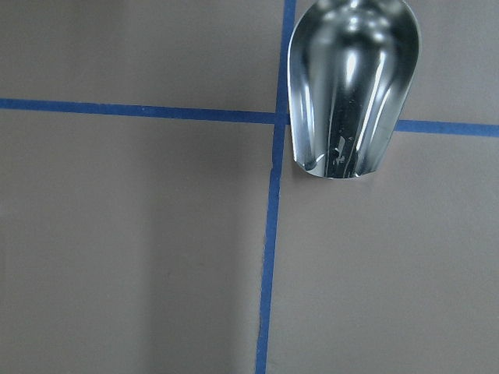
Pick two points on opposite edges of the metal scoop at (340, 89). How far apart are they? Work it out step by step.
Real span ~ 9.4 cm
Edge pixels: (288, 89), (408, 89)
Span in pixels = 408 - 288 = 120 px
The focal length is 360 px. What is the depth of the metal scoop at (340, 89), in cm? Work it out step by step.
Depth = focal length * real span / span in pixels = 360 * 9.4 / 120 = 28.2 cm
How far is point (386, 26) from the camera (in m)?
0.27
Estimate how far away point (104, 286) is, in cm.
35.1
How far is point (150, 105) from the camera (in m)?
0.33
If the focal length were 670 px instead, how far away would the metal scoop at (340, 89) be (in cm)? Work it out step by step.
Depth = focal length * real span / span in pixels = 670 * 9.4 / 120 = 52.5 cm
